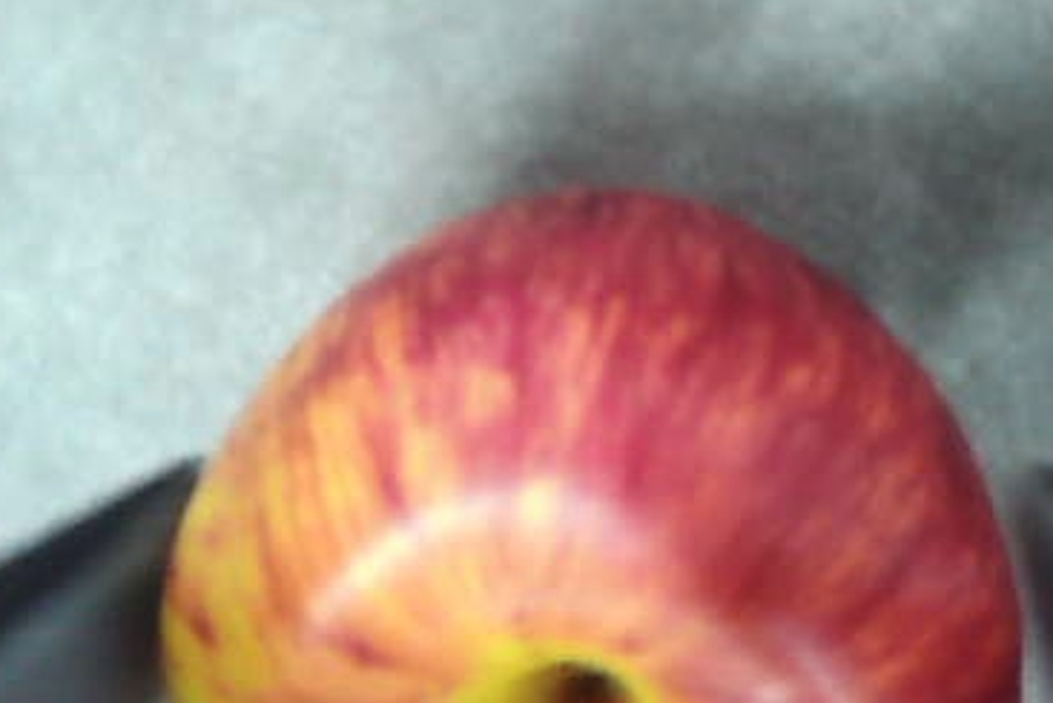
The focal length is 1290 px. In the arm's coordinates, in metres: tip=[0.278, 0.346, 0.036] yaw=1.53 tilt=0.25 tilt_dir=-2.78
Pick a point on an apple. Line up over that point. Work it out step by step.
Apple: pixel (589, 560)
Where the gripper would land: (624, 489)
Offset right in the image ≈ 0.002 m
Offset up in the image ≈ 0.010 m, ignoring height (the point only appears below the landing spot because of the viewpoint)
Image right, in the arm's axes = (cos(yaw), sin(yaw)) = (cos(1.53), sin(1.53)) = (0.041, 0.999)
Image up, in the arm's axes = (-sin(yaw), cos(yaw)) = (-0.999, 0.041)
Move = offset right × image right + offset up × image up = 0.002 × (0.041, 0.999) + 0.010 × (-0.999, 0.041) = (-0.010, 0.002) m
Target = tip + move = (0.278, 0.346) + (-0.010, 0.002) = (0.268, 0.348) m
Distance to move = √((-0.010)² + 0.002²) = 0.010 m
Lined up before moving (within 0.02 m)? 0.010 < 0.02, so yes
